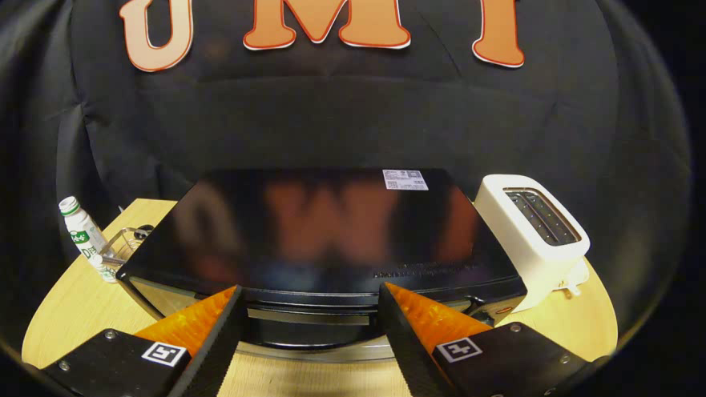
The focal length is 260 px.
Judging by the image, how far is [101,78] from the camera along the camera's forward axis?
0.427 metres

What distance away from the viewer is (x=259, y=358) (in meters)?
0.241

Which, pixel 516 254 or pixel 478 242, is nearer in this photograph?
pixel 478 242

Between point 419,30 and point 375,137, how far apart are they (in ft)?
0.955

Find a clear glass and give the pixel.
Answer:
[125,246]

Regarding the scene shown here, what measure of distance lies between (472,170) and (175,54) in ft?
2.650

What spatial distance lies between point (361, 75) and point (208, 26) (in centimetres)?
36.9

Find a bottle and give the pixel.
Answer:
[83,236]

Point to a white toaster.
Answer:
[534, 236]

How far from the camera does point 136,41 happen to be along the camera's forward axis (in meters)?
0.380

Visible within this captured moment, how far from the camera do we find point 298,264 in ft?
0.533

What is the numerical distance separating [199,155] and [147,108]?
0.231 m

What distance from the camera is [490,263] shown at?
0.166 m

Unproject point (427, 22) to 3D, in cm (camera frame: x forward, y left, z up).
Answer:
(40.2, -17.2, 39.8)

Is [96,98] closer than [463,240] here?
No

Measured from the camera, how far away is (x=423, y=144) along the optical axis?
1.885ft

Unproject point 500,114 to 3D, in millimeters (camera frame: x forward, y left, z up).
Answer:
(522, -359, 216)

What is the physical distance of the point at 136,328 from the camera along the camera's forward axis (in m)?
0.227

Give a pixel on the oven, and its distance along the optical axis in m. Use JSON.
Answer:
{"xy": [317, 236], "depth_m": 0.188}

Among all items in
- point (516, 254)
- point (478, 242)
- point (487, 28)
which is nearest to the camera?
point (478, 242)

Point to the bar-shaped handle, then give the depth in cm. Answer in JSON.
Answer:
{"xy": [309, 317], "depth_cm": 13.6}

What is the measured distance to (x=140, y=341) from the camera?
0.056 m
